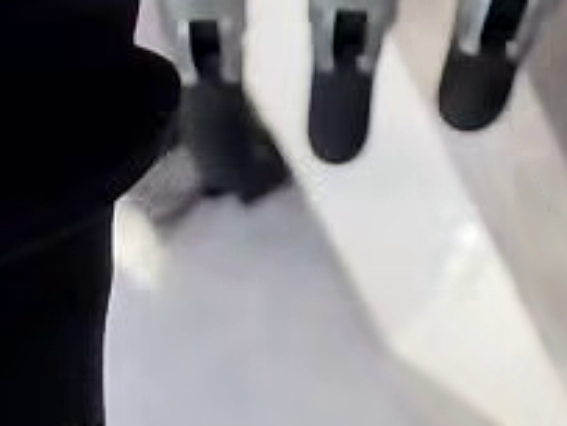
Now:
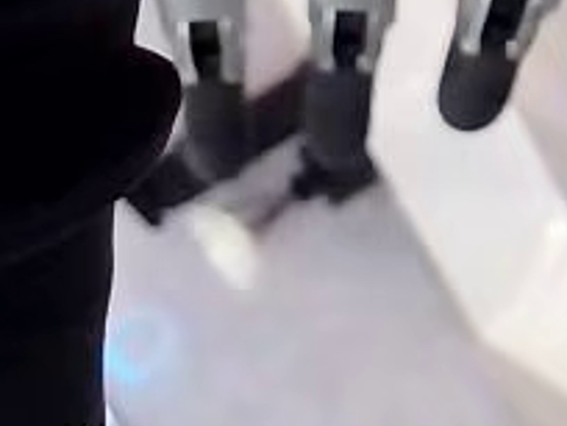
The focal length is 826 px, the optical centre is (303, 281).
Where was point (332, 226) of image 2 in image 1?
[243, 230]
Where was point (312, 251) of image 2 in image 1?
[223, 255]
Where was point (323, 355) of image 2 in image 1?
[232, 359]
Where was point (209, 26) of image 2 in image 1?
on the gripper
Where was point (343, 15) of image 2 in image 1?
on the gripper
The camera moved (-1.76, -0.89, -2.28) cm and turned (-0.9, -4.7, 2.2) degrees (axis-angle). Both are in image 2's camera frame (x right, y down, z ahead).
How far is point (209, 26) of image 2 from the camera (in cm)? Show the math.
Match in image 1: it moves with the camera, so can't triangulate
Estimated depth ≈ 13.7 cm
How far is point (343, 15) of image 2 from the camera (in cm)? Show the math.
Match in image 1: it moves with the camera, so can't triangulate
Estimated depth ≈ 14.4 cm
